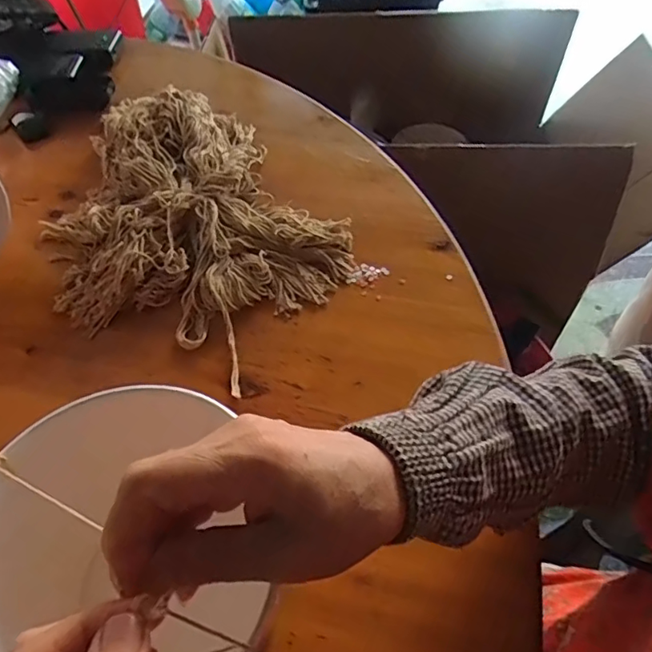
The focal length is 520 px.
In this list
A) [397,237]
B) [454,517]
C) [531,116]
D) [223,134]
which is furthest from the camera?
[531,116]

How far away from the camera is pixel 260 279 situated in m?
0.494

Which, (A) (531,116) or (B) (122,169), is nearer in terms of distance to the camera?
(B) (122,169)

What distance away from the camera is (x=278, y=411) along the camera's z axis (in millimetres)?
431

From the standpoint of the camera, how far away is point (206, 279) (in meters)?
0.491

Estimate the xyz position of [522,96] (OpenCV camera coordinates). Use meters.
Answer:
(0.370, -0.432, 0.987)

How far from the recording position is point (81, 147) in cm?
64.6

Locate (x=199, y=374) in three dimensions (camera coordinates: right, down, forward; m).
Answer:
(-0.110, 0.042, 0.452)

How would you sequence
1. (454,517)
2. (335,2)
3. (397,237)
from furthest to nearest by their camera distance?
(335,2) > (397,237) > (454,517)

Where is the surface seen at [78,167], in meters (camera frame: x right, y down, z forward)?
(-0.300, -0.193, 0.629)

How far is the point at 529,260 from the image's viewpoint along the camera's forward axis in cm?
88.4

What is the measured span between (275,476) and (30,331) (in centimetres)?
39.2

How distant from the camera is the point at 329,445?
214mm

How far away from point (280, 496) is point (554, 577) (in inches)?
16.22

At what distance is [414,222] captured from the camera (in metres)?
0.553

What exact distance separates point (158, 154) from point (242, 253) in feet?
0.515

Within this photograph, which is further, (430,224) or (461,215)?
(461,215)

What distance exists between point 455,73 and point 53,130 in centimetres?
68.8

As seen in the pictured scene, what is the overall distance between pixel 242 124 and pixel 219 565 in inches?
22.68

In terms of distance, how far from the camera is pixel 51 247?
54.0cm

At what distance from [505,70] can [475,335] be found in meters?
0.638

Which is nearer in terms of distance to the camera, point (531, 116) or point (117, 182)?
point (117, 182)

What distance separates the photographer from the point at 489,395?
280mm
